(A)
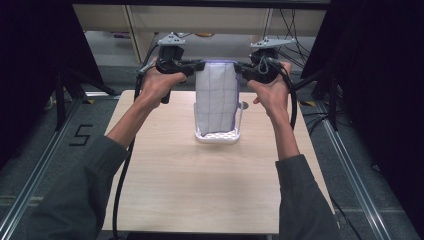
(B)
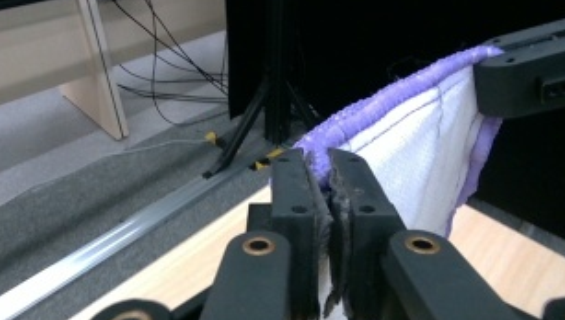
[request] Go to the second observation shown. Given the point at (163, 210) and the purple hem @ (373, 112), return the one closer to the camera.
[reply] The purple hem @ (373, 112).
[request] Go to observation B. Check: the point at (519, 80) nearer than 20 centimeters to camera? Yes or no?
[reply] Yes.
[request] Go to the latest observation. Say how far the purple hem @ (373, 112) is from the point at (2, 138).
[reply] Around 195.3 centimeters.
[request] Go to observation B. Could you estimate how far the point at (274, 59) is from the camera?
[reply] Around 142.6 centimeters.
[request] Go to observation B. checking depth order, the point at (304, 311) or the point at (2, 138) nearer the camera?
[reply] The point at (304, 311).
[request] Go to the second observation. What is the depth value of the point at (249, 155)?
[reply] Around 162.0 centimeters.
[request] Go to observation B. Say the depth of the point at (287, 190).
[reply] Around 8.7 centimeters.
